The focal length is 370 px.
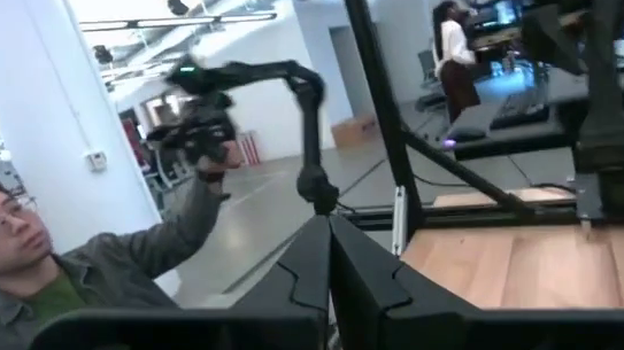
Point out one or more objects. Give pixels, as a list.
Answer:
- person (47, 279)

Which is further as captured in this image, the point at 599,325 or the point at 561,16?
the point at 561,16

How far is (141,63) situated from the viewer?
504.1cm

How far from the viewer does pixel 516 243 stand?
0.682m

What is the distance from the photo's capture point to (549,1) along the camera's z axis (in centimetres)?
38.4

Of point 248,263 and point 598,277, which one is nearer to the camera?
point 598,277

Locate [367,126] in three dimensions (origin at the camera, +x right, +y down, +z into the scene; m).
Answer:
(0.778, -0.689, 5.363)

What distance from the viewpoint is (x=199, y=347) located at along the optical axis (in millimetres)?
36

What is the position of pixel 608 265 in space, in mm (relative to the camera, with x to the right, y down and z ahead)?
(431, 132, 561)

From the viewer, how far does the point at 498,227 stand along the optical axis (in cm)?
75.0

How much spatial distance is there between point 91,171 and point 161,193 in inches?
91.35

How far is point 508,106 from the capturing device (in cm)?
129.1

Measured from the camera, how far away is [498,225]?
2.488 feet

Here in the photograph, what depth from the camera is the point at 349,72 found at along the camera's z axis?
18.317 ft

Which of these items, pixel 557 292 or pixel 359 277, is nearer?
pixel 359 277

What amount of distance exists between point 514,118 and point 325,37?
4581 millimetres

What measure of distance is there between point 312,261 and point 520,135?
114.8 cm

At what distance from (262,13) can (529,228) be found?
16.498 ft
